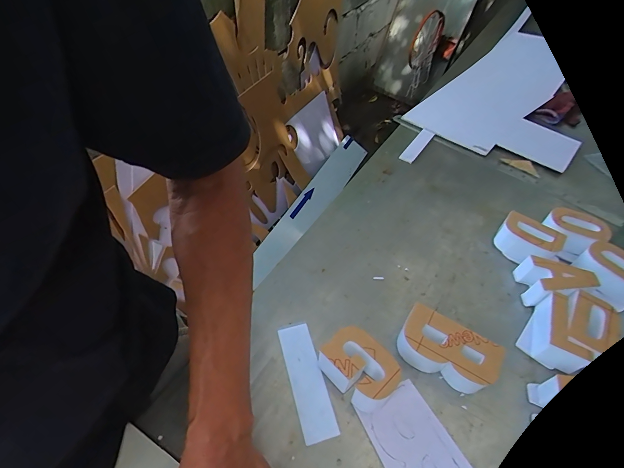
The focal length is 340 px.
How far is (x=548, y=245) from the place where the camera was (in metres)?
0.507

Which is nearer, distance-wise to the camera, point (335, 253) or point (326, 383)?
point (326, 383)

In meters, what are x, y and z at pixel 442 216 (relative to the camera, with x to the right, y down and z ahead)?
(0.228, -0.031, 0.600)

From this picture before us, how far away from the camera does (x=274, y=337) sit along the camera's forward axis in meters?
0.434

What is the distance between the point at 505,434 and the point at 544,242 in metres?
0.277

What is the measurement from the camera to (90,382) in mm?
255

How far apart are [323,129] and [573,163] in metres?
1.183

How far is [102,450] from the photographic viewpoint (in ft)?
1.088

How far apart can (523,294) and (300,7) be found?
1.310 metres

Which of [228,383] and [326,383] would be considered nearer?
[228,383]

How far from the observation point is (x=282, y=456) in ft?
1.155

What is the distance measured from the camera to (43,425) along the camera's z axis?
227 mm

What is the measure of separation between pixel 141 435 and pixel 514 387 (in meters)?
0.425

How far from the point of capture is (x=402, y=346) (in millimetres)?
425

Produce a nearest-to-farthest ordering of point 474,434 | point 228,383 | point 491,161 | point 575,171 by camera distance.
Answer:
1. point 228,383
2. point 474,434
3. point 491,161
4. point 575,171

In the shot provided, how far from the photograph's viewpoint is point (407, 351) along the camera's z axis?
0.419m

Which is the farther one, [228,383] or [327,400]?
[327,400]

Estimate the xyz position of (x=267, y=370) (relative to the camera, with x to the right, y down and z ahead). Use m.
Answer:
(-0.053, 0.162, 0.406)

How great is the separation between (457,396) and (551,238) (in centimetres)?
28.3

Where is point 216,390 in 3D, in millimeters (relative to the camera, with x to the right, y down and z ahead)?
(-80, 131, 287)

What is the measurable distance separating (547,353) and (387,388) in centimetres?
21.7

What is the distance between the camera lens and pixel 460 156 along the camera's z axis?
76.3 cm

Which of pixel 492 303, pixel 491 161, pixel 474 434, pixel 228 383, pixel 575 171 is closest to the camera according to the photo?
pixel 228 383
